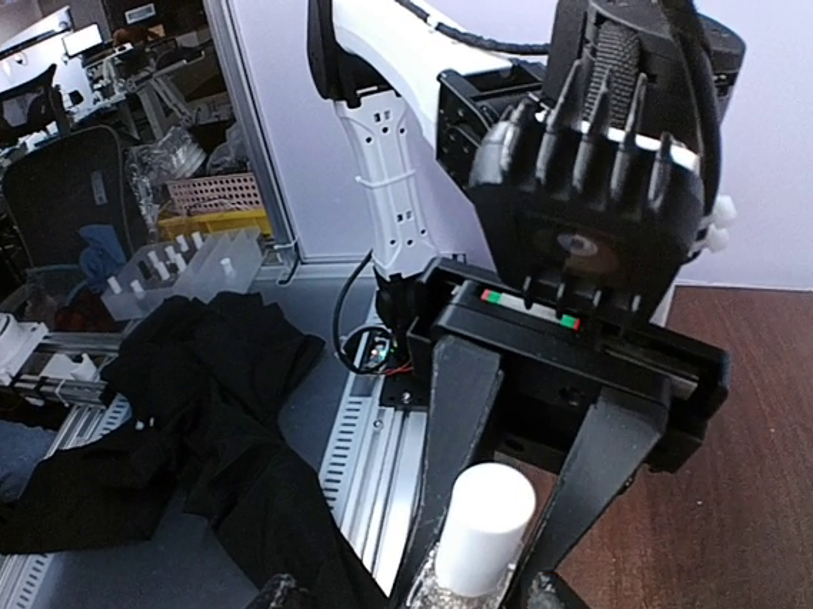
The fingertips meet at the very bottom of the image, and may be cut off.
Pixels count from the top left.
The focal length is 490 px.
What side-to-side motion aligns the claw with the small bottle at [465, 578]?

11 mm right or so.

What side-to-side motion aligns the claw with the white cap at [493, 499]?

14 mm right or so.

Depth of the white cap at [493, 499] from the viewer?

I'd say 85 mm.

